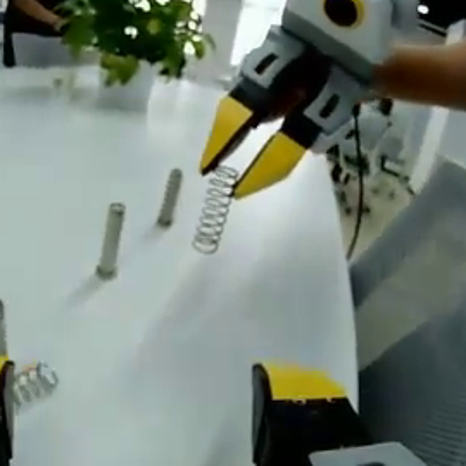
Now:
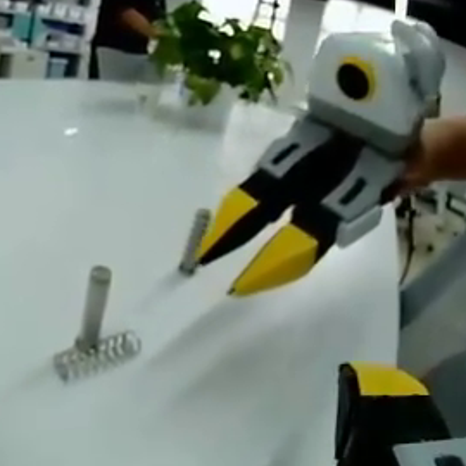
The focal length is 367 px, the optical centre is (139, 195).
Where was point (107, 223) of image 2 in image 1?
[19, 225]
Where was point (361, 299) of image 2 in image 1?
[308, 281]
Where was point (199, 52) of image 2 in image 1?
[115, 30]
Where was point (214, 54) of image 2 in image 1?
[131, 31]
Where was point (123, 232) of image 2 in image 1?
[36, 233]
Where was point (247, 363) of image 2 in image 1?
[188, 376]
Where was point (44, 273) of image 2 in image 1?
out of view
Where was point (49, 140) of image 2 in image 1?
out of view
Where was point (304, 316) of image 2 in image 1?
[247, 310]
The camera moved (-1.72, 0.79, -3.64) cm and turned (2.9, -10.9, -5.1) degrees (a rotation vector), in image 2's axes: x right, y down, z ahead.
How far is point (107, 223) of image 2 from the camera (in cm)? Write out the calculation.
Match in image 1: (19, 225)
Lens distortion: too large to triangulate
Estimated depth ≈ 36.9 cm
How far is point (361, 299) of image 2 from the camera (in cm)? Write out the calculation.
Match in image 1: (308, 281)
Lens distortion: too large to triangulate
Estimated depth ≈ 30.9 cm
